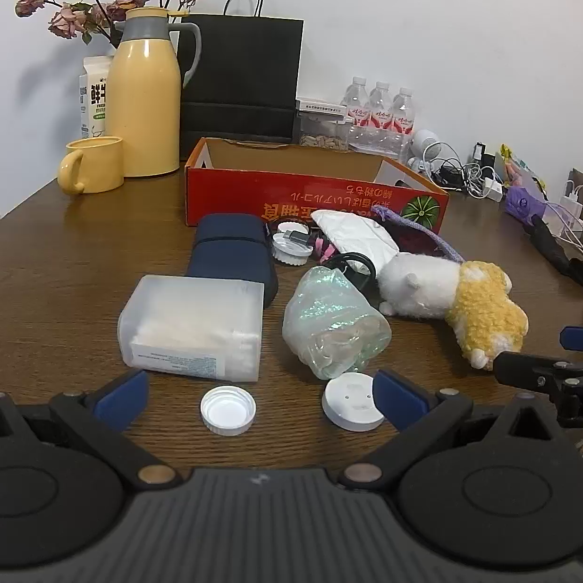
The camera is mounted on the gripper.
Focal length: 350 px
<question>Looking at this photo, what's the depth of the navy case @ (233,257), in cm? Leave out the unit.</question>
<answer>29</answer>
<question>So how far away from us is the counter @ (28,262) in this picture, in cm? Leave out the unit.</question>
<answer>31</answer>
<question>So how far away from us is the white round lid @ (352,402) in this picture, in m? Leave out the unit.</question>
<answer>0.19</answer>
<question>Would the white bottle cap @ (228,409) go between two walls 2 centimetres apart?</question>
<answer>No.</answer>
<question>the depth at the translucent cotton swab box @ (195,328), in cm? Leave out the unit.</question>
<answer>19</answer>
